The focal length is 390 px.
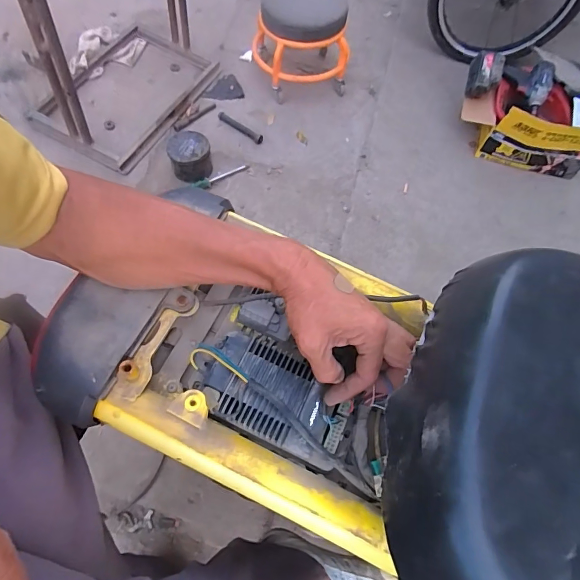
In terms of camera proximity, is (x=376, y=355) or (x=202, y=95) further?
(x=202, y=95)

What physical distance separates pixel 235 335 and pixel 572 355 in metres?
0.29

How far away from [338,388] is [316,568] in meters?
0.41

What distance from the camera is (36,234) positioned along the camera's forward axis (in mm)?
336

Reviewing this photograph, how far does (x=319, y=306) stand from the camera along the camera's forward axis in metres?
0.33

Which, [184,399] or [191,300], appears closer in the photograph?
[184,399]

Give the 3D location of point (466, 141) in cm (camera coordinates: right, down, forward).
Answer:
(57.0, -47.8, 129.7)

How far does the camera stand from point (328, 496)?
1.118 feet

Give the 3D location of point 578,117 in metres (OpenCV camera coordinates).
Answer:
(0.849, -0.505, 1.194)

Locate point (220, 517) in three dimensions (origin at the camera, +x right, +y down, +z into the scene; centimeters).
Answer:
(-14.8, 48.1, 80.2)

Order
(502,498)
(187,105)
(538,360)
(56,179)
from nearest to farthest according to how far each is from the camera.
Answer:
(502,498) → (538,360) → (56,179) → (187,105)

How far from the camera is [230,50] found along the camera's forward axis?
1.42 m

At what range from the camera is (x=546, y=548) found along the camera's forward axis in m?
0.20

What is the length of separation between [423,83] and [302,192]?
0.72 metres

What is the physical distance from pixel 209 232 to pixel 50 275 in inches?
37.88

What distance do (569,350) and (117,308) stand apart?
366mm

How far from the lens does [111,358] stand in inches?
13.98

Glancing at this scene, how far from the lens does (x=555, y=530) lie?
20.5 centimetres

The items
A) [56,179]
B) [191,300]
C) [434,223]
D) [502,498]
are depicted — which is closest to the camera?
[502,498]

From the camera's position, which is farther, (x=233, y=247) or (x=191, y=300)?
(x=191, y=300)

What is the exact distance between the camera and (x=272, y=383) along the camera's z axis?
38.6 cm

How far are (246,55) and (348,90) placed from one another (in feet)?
1.25

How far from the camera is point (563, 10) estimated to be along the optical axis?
1288 millimetres
